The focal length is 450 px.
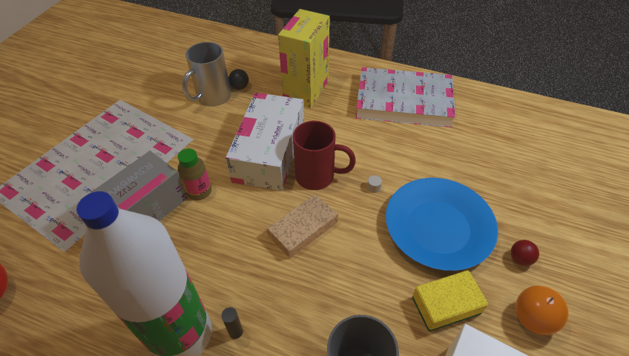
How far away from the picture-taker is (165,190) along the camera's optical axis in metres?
0.72

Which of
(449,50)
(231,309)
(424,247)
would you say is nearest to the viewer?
(231,309)

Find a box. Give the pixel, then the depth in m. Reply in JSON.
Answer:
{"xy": [305, 55], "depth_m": 0.826}

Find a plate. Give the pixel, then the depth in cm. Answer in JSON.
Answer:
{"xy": [441, 224], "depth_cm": 73.8}

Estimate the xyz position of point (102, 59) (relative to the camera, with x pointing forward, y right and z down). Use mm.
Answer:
(1030, -486, -272)

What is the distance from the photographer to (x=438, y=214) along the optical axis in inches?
29.52

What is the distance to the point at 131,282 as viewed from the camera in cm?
42.4

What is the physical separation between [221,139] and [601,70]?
1878 mm

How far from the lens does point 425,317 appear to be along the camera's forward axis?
0.63 metres

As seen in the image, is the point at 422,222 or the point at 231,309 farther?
the point at 422,222

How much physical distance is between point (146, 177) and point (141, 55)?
0.45m

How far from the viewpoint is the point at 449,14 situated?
227.8cm

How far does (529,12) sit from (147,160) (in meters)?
2.21

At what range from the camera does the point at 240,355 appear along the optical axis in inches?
24.09

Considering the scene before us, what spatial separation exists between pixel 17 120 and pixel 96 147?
0.20 m

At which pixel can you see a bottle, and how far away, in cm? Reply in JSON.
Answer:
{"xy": [193, 175], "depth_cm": 72.7}

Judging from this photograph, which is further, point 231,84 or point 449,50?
point 449,50

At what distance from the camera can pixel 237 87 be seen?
94.0 cm

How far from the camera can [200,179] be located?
2.431 ft

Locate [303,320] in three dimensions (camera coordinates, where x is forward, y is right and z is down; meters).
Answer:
(0.642, -0.015, 0.204)

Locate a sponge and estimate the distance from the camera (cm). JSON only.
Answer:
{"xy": [449, 300], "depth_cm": 62.2}
